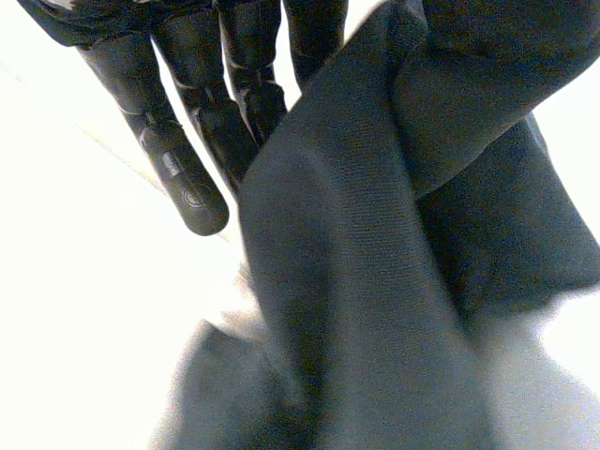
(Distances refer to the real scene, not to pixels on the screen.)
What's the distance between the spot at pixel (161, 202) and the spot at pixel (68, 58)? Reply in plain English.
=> ~22.2 cm
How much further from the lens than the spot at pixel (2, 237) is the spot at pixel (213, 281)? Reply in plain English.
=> 11.0 cm more distance.
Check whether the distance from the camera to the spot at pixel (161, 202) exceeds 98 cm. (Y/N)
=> N.
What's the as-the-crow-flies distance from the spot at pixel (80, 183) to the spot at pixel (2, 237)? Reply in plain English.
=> That's roughly 12.0 cm.
